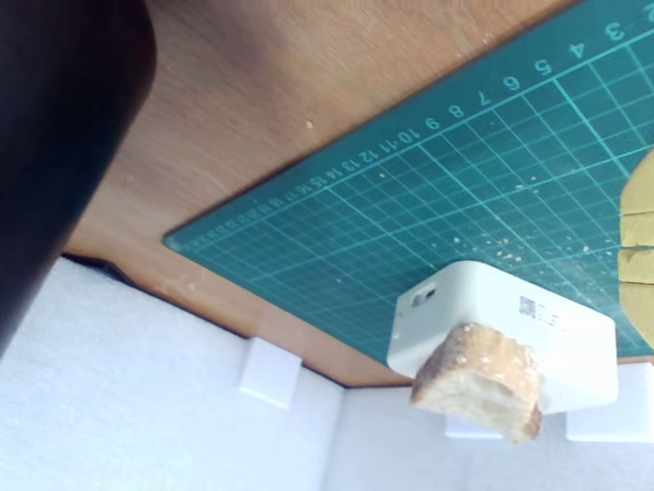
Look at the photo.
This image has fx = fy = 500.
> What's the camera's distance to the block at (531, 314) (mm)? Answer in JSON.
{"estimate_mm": 349}
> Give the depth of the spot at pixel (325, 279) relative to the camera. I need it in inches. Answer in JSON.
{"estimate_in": 17.3}
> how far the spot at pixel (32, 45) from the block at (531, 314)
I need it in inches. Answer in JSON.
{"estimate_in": 12.6}
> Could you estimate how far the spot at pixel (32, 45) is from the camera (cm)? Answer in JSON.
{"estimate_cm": 15.6}
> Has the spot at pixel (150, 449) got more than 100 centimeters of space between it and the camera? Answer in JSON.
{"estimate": false}
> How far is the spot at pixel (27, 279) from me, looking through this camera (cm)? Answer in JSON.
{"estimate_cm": 16.4}
